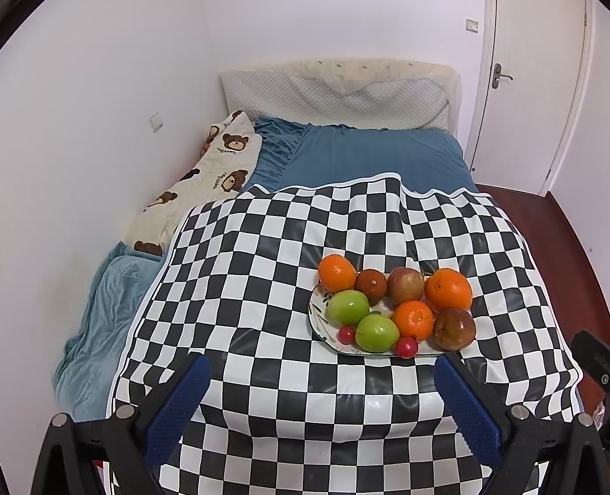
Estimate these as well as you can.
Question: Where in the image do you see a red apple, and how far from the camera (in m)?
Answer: (406,285), 0.39 m

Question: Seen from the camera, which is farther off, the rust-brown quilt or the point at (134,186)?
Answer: I don't see a rust-brown quilt.

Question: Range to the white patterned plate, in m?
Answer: Approximately 0.41 m

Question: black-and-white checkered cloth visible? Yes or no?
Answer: Yes

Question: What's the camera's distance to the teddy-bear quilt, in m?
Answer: Approximately 1.29 m

